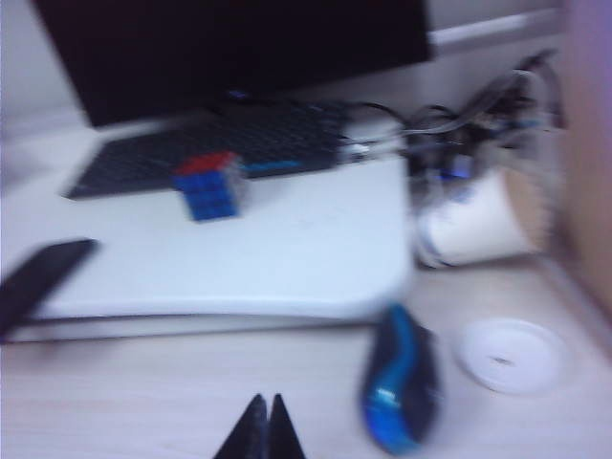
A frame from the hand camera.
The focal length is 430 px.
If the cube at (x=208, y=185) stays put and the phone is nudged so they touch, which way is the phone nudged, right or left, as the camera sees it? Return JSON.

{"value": "right"}

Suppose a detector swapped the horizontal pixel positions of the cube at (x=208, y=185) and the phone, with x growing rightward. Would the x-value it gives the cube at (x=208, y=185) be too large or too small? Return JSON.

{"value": "too small"}

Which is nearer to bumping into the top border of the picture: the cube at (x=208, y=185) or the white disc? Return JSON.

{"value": "the cube"}

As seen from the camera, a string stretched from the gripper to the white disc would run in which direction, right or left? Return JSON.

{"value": "right"}

